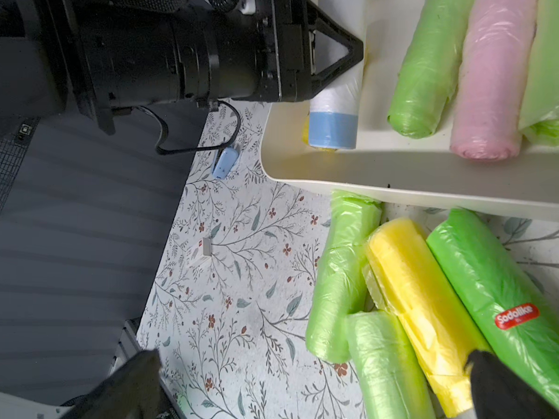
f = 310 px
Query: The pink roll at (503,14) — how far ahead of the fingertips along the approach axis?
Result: 8.5 in
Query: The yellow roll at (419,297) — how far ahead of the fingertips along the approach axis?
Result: 4.4 in
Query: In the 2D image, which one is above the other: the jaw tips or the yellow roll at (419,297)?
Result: the yellow roll at (419,297)
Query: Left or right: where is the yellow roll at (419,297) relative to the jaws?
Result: right
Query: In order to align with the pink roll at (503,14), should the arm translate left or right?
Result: right
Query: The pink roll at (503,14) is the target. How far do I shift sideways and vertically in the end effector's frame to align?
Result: right by 5.7 in; up by 3.7 in
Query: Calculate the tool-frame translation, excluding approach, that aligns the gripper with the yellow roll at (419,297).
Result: right by 2.9 in; down by 3.2 in
